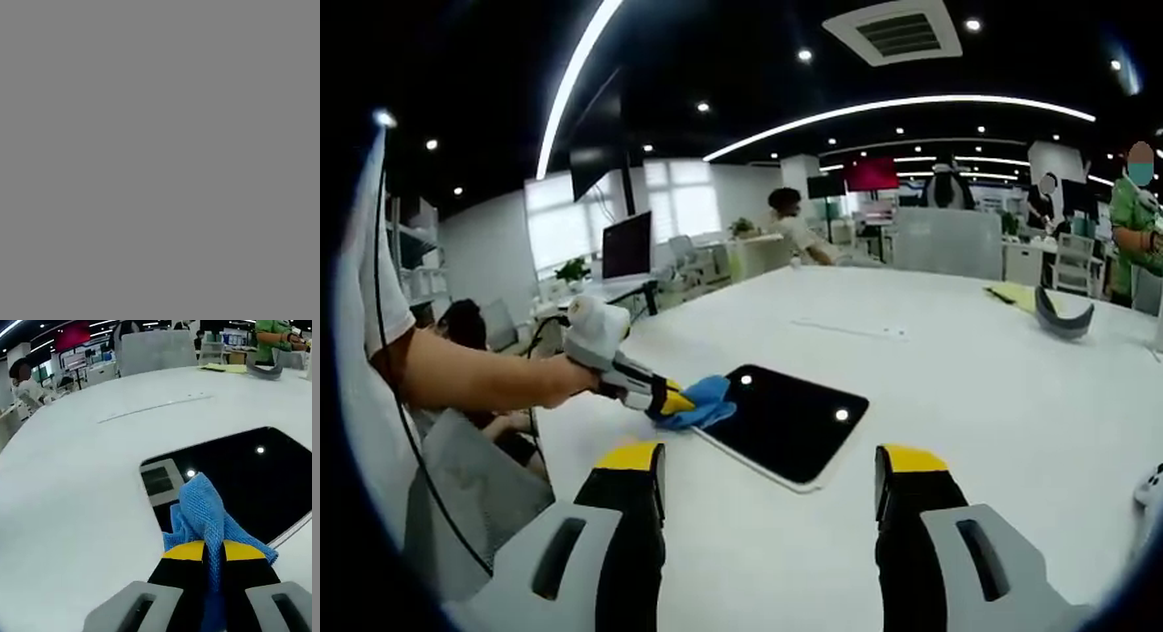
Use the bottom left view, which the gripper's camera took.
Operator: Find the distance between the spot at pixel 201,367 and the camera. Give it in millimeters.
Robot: Its depth is about 741 millimeters.
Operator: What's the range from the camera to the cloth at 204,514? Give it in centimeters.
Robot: Around 11 centimeters.
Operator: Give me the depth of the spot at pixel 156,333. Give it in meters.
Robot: 0.78 meters or so.
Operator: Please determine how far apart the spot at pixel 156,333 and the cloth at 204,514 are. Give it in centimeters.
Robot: approx 108 centimeters
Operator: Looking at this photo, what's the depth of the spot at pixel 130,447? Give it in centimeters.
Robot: I'd estimate 27 centimeters.
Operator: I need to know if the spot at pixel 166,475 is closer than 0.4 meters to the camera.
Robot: yep
